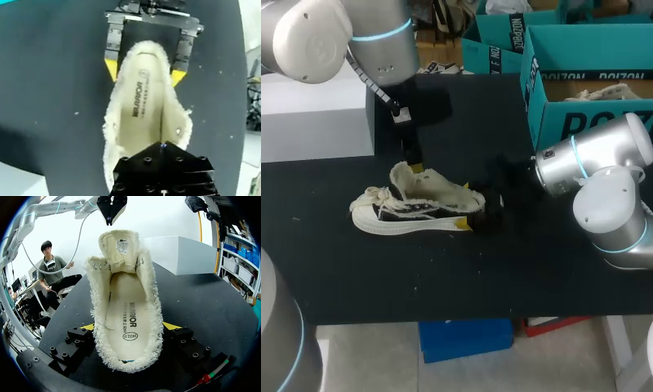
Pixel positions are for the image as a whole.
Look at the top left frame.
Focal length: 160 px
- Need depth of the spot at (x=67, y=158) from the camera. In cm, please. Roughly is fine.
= 25
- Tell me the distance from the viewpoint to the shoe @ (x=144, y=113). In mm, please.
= 231
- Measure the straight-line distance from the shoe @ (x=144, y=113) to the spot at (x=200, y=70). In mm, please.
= 131
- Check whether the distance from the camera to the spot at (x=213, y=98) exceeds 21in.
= no
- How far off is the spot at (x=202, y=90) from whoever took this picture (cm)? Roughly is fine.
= 26
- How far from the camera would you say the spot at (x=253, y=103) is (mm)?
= 834
